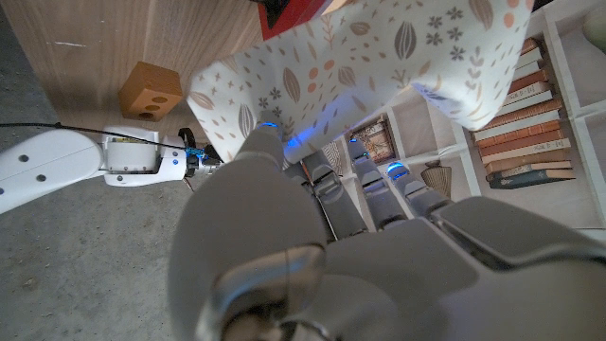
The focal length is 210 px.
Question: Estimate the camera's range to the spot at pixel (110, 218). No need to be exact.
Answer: Roughly 64cm from the viewpoint.

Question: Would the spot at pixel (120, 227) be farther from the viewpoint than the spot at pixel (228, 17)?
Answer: yep

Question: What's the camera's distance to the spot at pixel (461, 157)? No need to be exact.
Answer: The depth is 50cm.

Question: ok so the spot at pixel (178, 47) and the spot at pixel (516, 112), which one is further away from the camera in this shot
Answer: The spot at pixel (516, 112) is deeper.

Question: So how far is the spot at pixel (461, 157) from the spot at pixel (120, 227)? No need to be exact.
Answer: About 98cm.

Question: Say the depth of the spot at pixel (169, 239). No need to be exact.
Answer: Maybe 73cm.

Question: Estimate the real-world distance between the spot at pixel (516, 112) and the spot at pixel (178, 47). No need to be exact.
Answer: I get 62cm.

